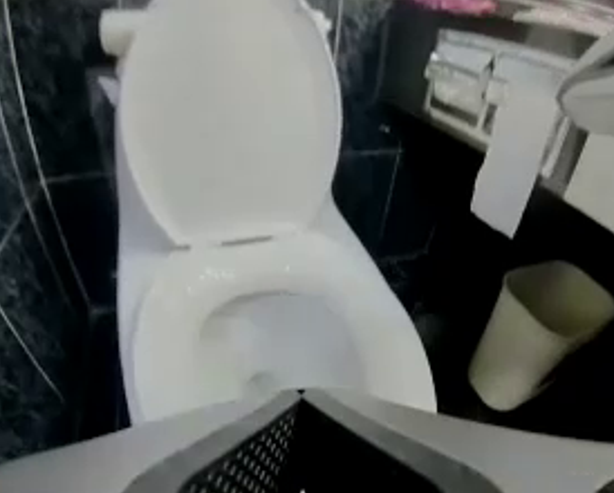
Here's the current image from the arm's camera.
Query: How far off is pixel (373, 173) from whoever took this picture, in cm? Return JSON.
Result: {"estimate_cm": 94.3}
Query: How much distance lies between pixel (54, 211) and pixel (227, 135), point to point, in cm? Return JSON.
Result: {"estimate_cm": 52.1}
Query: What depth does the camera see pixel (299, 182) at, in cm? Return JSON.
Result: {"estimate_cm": 57.7}
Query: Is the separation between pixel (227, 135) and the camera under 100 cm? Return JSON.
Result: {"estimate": true}
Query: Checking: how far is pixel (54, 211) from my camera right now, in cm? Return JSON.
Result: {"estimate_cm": 69.7}
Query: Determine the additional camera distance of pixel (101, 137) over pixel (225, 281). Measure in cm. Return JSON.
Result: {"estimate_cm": 13.6}
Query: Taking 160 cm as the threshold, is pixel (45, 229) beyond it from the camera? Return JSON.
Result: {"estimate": false}
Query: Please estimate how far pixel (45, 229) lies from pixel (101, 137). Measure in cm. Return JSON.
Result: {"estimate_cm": 24.6}
